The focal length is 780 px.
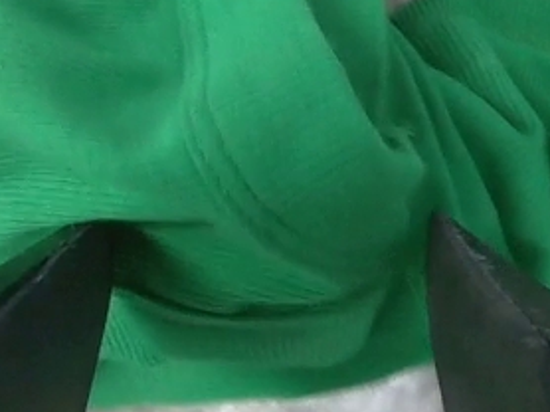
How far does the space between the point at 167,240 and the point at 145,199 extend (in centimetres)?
1.2

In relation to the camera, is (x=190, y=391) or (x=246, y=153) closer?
(x=246, y=153)

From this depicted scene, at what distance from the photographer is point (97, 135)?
133 mm

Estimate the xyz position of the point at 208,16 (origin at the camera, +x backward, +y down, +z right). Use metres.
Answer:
(-0.135, -0.033, -0.012)

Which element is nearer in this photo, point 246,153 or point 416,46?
point 246,153

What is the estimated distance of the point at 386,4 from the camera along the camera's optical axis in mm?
187

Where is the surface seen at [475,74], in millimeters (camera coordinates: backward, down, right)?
(-162, -28, 42)

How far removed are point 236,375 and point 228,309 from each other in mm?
22

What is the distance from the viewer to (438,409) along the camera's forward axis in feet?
0.636

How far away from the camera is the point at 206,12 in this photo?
13.6 centimetres

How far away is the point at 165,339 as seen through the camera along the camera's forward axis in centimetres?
15.2

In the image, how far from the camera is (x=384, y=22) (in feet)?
0.477

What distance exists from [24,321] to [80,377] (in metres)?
0.029

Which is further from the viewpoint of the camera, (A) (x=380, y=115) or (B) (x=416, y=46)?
(B) (x=416, y=46)

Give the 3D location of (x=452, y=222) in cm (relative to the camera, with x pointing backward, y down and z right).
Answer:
(-13.9, 0.3, 3.2)

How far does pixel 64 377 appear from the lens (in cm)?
12.5

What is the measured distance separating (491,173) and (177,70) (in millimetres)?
67

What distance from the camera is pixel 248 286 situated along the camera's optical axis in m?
0.142

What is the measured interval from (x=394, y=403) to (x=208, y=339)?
66 millimetres

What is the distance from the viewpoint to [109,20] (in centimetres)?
15.0
